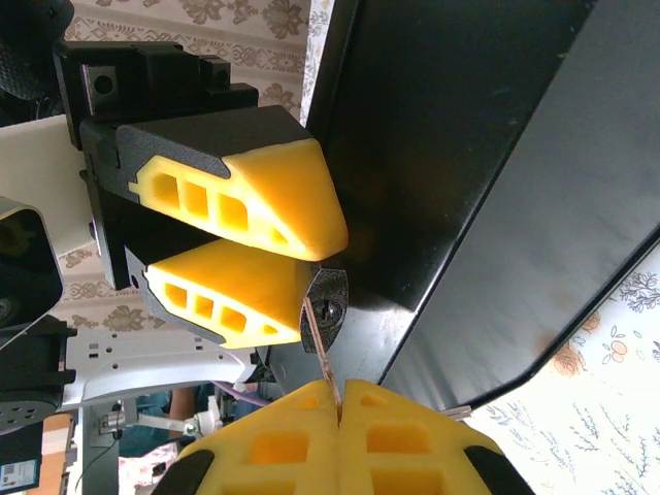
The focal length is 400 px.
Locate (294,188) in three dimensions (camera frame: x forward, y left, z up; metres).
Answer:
(0.114, 0.011, 0.017)

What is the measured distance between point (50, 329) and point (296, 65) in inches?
22.56

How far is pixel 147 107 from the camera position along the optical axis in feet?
0.469

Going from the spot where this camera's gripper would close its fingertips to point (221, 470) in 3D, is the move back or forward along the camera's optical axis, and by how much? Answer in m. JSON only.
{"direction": "back", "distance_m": 0.035}

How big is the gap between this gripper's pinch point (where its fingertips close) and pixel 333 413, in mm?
19

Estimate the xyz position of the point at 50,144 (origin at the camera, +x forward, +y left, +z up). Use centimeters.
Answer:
(13.5, 9.6, 3.5)

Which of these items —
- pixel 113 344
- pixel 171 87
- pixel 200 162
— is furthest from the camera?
pixel 113 344

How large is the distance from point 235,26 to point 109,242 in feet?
2.094

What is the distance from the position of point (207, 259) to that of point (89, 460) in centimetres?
107.3

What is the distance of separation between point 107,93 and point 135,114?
0.41 inches

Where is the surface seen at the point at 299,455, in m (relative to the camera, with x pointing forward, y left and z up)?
(0.071, 0.006, -0.037)

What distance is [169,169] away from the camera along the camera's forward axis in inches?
4.53

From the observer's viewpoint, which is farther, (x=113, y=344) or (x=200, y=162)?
(x=113, y=344)

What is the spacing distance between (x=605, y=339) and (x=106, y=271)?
28.8cm

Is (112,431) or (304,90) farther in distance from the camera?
(112,431)

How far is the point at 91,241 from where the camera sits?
15.8 centimetres

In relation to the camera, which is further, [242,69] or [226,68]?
[242,69]

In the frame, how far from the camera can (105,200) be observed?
0.139m

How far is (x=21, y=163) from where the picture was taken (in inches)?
5.04

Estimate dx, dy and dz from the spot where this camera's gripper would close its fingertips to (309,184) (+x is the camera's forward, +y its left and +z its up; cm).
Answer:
(2.5, 0.8, 5.4)

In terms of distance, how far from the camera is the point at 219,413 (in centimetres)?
140.1

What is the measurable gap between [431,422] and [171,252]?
0.115 metres

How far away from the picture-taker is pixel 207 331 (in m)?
0.147

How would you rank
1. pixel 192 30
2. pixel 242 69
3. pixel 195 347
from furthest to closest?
1. pixel 242 69
2. pixel 192 30
3. pixel 195 347

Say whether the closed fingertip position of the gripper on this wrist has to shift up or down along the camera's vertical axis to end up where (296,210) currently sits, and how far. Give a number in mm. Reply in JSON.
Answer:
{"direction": "up", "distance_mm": 46}

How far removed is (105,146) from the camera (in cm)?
12.2

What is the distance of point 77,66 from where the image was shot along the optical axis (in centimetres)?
12.5
